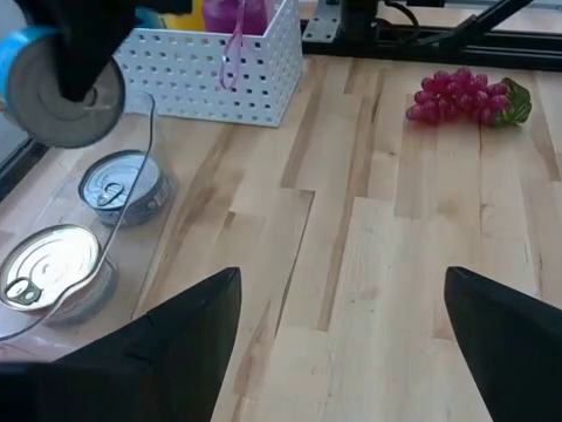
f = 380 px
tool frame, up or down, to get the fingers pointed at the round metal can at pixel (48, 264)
down
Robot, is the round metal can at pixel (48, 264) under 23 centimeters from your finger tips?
nope
